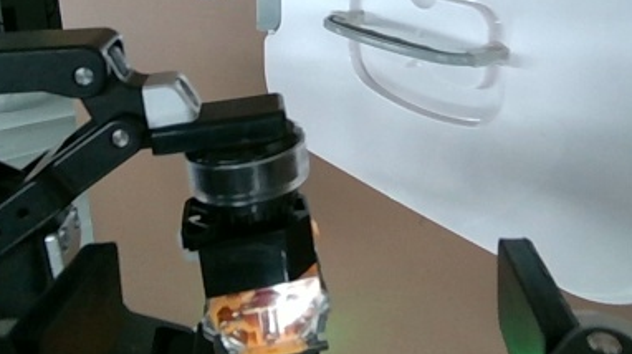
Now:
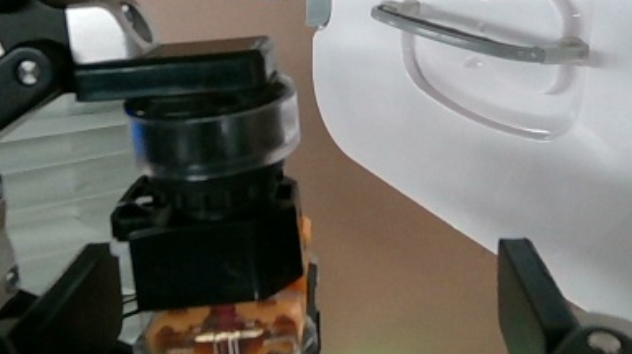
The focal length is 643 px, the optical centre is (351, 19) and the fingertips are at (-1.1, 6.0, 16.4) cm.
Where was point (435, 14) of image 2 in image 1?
[378, 21]
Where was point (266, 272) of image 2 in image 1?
[293, 263]
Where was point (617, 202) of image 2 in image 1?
[534, 172]
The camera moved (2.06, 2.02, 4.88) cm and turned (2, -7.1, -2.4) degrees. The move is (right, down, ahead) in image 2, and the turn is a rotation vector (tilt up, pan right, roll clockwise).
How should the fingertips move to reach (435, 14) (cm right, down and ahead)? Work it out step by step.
Same point in image 1: (378, 21)
Lens distortion: small
Corrected for the turn = (378, 21) rotated by (-2, 7.1, 2.4) degrees = (458, 46)
Parallax in y = 46 - 14 = 32 px
Pixels from centre = 46 - 19 = 27 px
Depth = (focal length * move down - pixels from centre * move ahead) / parallax = (643 * 2.02 - 27 * 4.88) / 32 = (1298.86 - 131.76) / 32 = 1167.1 / 32 = 36.5 cm
Right of the camera = (x - centre x) * depth / focal length = (435 - 351) * 36.5 / 643 = 4.8 cm
Down from the camera = (y - centre y) * depth / focal length = (14 - 19) * 36.5 / 643 = -0.3 cm
Offset = (right, down, depth) - fingertips = (4.8, -0.3, 36.5) - (-1.1, 6.0, 16.4) = (5.9, -6.3, 20.1) cm
Between the fingers? no
